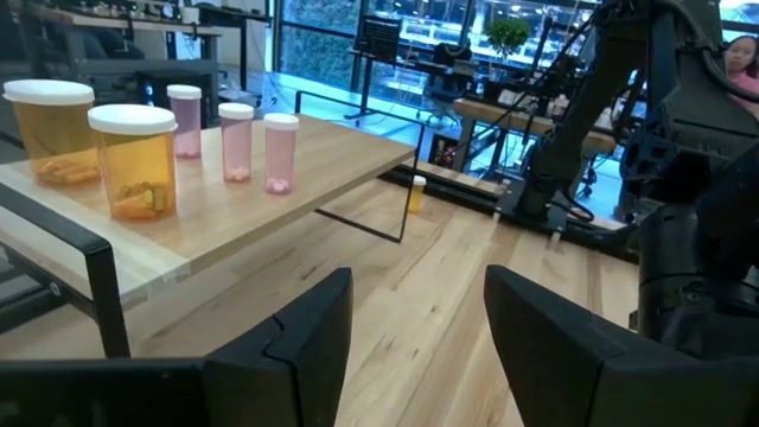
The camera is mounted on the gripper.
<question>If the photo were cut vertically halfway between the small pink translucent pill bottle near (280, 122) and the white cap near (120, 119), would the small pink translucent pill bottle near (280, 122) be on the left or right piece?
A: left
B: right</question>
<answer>B</answer>
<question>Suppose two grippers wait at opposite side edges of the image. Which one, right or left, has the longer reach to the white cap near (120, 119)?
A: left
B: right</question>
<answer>B</answer>
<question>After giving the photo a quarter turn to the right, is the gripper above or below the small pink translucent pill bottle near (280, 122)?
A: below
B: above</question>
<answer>A</answer>
